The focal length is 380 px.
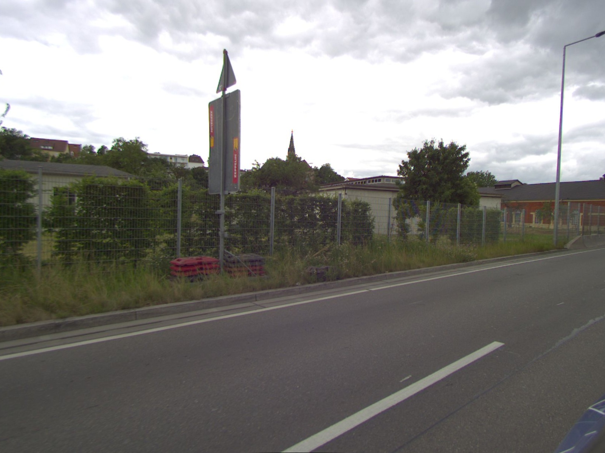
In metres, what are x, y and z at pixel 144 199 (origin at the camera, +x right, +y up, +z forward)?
(-3.70, 0.61, 8.74)

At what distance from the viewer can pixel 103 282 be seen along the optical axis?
6.30 m

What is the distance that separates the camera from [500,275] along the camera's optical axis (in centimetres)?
1073

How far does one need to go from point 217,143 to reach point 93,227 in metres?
3.14

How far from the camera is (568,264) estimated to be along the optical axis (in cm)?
1374

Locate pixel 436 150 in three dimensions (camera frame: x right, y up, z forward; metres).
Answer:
(10.26, 5.65, 28.76)

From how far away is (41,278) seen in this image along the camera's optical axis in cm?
605

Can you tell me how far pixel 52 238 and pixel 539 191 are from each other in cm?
7953

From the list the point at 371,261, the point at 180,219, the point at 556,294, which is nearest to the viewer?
the point at 556,294

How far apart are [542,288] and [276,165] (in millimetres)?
18997

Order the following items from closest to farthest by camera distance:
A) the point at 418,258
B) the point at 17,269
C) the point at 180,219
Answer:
the point at 17,269
the point at 180,219
the point at 418,258

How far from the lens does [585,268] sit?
12656 mm

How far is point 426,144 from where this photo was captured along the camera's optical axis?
2948 centimetres

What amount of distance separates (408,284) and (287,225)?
4.21 m

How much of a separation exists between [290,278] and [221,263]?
1485 mm

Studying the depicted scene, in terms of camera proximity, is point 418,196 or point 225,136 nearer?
point 225,136

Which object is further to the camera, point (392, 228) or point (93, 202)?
point (392, 228)

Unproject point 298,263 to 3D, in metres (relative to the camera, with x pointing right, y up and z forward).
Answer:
(-0.10, -0.82, 8.56)

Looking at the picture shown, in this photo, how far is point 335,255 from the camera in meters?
9.82

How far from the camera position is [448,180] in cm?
2946

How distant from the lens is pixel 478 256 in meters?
13.9

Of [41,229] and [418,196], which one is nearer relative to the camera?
[41,229]

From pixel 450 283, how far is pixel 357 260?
2257 mm
